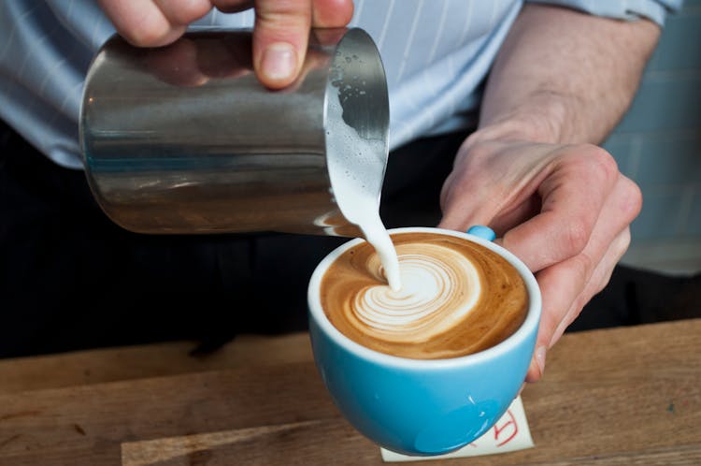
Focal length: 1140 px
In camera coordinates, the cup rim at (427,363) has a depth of 44 cm.
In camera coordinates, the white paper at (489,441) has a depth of 54 cm.
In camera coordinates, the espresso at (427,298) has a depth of 50 cm.
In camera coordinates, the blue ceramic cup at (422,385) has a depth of 44 cm.
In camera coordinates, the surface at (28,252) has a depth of 77 cm.
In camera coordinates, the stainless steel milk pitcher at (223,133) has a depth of 44 cm.
